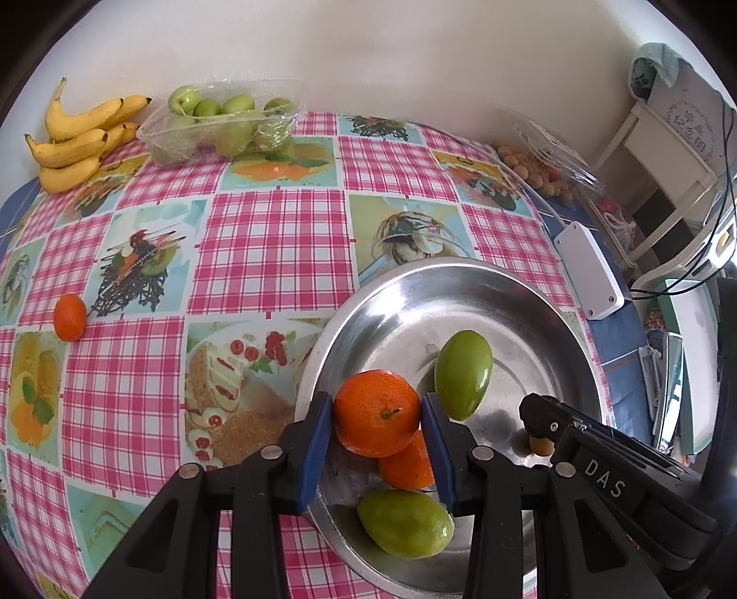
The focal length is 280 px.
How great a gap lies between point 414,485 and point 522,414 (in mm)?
84

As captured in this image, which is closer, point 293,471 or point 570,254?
point 293,471

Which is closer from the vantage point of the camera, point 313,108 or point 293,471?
point 293,471

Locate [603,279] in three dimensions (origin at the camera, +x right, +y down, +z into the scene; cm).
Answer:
(25.5, -4.9, 23.4)

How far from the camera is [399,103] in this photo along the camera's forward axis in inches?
12.78

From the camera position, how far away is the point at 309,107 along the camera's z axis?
0.309 m

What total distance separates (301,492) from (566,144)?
551 millimetres

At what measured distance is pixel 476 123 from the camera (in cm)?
35.5

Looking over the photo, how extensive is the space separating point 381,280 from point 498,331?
0.364 ft

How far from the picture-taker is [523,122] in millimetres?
302

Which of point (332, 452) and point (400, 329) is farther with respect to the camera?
point (400, 329)

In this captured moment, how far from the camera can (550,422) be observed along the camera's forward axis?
0.129 m

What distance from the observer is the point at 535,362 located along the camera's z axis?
0.210 metres

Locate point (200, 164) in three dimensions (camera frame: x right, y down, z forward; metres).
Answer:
(-0.187, -0.174, 0.228)

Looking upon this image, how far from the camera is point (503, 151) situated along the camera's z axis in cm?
36.2

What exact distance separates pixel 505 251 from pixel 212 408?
290 millimetres

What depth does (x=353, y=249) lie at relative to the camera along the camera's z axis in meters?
0.219

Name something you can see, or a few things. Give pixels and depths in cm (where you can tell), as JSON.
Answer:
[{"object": "small brown fruit", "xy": [539, 446], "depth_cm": 16.6}, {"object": "small orange", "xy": [69, 317]}, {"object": "steel bowl", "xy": [460, 272], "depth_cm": 19.5}, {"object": "white adapter", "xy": [589, 272], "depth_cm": 25.2}]
